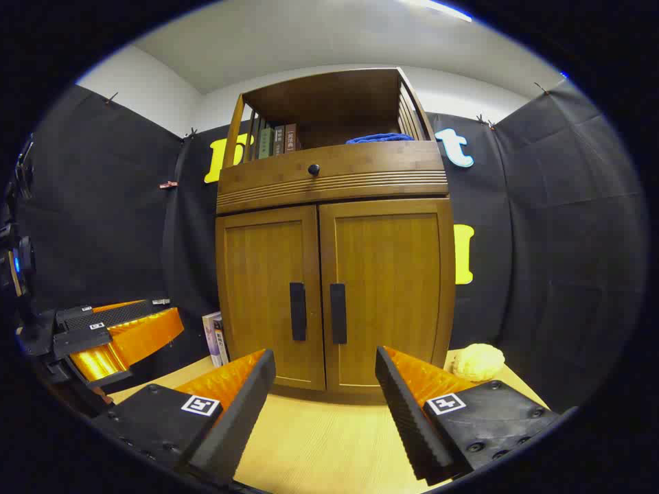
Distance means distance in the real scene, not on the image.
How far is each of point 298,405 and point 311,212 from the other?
576 millimetres

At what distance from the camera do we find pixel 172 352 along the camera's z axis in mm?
771

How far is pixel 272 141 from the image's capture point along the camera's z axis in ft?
2.366

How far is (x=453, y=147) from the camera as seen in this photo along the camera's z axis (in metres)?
0.908

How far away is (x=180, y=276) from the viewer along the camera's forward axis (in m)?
0.890

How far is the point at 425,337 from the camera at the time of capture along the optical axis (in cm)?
39.1

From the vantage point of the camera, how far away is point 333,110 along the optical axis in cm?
72.3

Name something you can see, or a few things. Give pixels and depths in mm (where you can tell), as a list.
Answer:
- blue cloth (378, 138)
- round black knob (314, 169): 434 mm
- wooden shoe cabinet (332, 274): 435 mm

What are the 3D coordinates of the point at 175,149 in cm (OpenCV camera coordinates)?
(-86.8, -64.2, 90.7)

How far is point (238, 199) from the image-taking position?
482 millimetres

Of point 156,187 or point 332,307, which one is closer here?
point 332,307

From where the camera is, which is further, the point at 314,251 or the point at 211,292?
the point at 211,292

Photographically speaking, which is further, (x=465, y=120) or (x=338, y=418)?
(x=465, y=120)

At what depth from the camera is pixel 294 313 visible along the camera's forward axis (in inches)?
16.58

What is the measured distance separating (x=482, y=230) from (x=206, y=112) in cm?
196.5

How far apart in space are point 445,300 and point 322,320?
0.259m

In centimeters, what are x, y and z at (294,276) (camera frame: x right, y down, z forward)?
(-7.3, 7.1, 45.5)

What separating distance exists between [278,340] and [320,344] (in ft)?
0.338
